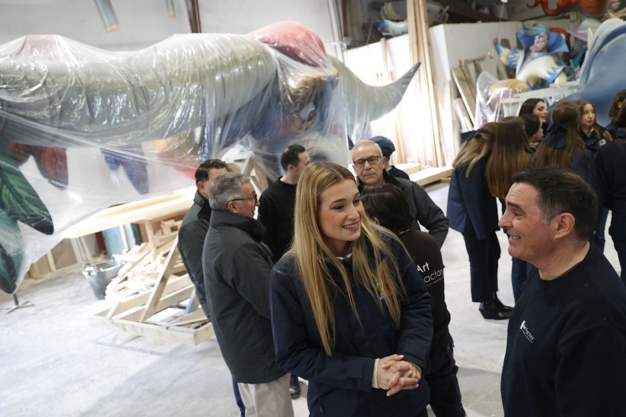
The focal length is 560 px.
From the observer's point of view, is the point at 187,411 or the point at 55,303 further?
the point at 55,303

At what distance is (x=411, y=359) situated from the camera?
1665 mm

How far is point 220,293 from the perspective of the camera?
2402 mm

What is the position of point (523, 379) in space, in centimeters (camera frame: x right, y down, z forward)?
(52, 42, 137)

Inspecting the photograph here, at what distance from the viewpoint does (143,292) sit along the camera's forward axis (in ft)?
17.5

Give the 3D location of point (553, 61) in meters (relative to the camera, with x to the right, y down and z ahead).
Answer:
(4.37, -2.66, 10.22)

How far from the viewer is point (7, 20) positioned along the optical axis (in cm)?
694

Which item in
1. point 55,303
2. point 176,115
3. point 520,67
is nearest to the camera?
point 176,115

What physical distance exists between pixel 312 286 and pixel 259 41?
320cm

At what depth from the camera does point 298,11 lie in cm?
1059

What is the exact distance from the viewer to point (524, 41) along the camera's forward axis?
10.7 m

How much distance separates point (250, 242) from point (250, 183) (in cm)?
34

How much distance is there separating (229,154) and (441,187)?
4611 millimetres

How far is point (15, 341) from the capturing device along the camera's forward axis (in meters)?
5.22

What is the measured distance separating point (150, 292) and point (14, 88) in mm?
2672

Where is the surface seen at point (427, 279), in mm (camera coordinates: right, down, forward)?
(453, 283, 2216)

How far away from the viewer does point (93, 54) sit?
345 cm

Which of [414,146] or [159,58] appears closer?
[159,58]

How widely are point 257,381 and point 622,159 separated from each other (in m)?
2.32

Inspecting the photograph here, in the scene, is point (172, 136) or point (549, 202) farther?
point (172, 136)

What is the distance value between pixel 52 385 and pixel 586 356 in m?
4.02

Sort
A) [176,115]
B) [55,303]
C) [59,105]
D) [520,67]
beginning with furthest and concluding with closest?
1. [520,67]
2. [55,303]
3. [176,115]
4. [59,105]

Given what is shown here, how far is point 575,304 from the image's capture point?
1.24 m
